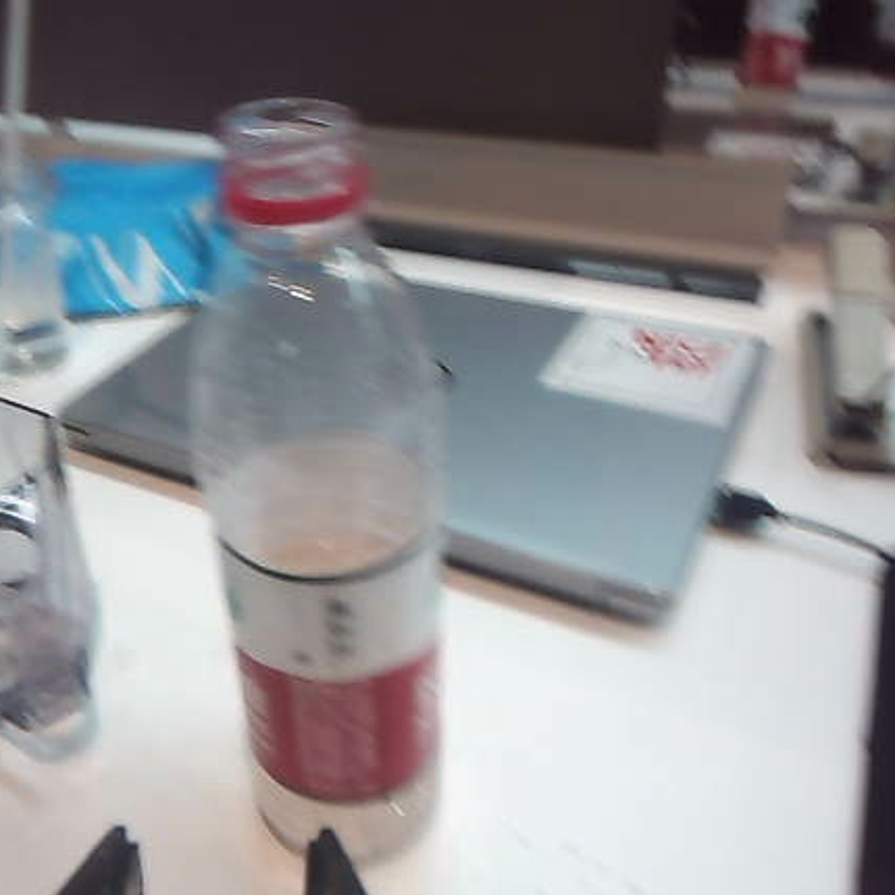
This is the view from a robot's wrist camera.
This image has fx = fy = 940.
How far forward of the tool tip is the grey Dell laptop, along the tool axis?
about 0.354 m
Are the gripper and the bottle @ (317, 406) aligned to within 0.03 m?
yes
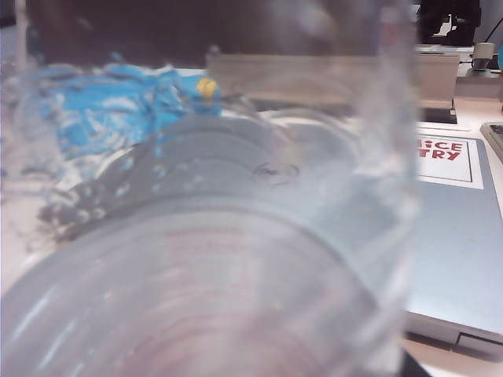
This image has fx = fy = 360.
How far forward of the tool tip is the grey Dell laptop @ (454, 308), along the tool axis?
about 0.057 m
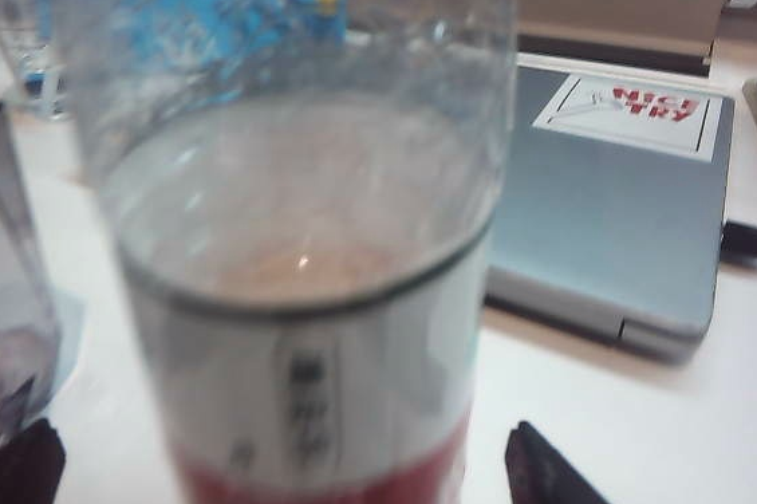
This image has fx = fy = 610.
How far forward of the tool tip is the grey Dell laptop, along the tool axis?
about 0.156 m
